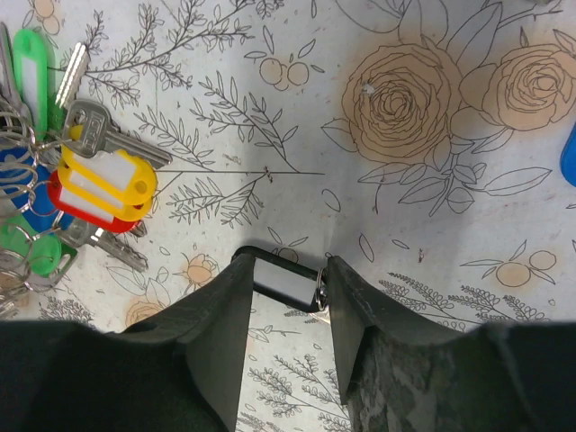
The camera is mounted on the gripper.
Measured from the fingertips, the black-tagged key @ 283,284 is 1.3cm away.
